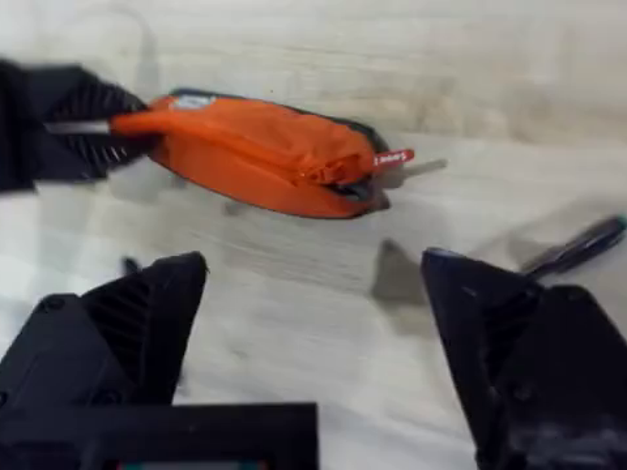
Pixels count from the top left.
What distance is the point at [521, 175] from the camera at (mm)?
345

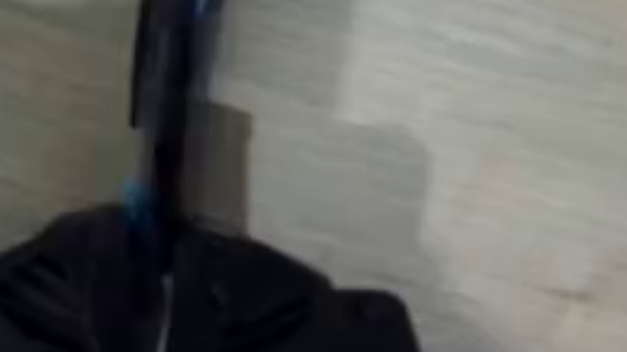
What distance is the pen at pixel [179, 37] from the camera at (mm)?
186

